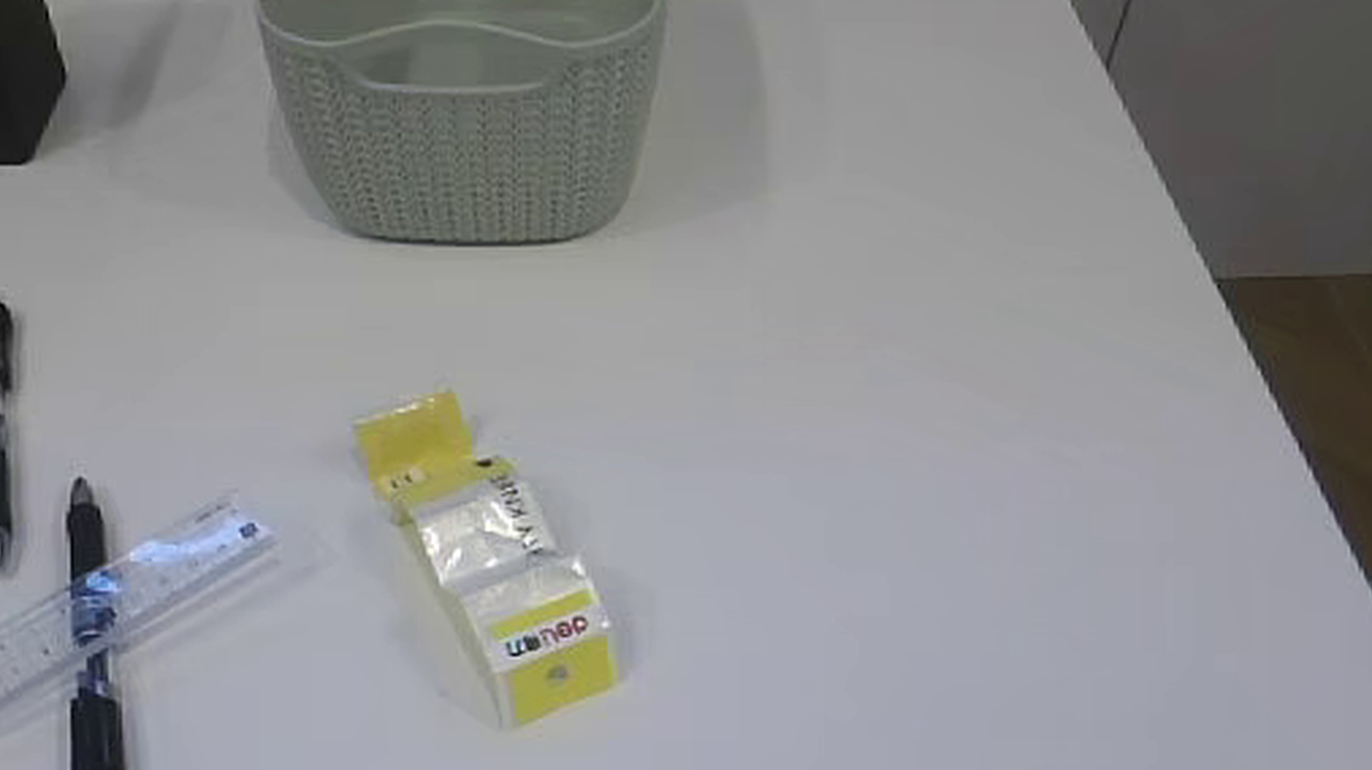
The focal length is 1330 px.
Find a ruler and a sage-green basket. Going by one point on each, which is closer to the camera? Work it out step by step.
Ruler: at (199, 554), depth ≈ 41.8 cm
Sage-green basket: at (462, 96), depth ≈ 47.3 cm
Comparison: 41.8 < 47.3
Closer: ruler
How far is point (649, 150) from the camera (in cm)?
57.7
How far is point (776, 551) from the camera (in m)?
0.434
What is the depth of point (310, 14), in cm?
55.2
